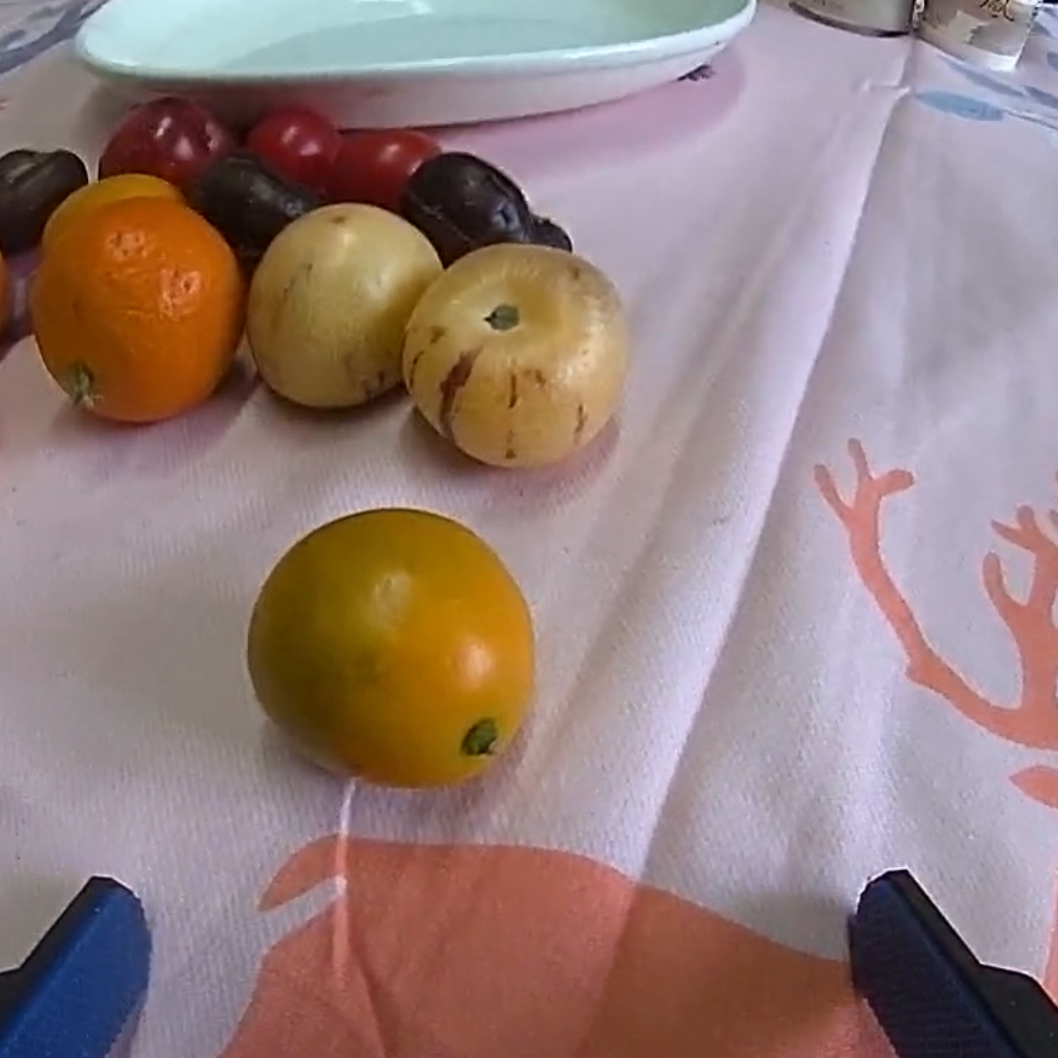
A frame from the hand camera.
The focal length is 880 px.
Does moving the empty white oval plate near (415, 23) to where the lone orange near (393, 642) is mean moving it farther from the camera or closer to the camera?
Closer.
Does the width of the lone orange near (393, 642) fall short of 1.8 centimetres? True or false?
False.
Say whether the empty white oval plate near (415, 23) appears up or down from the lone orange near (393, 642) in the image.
Up.
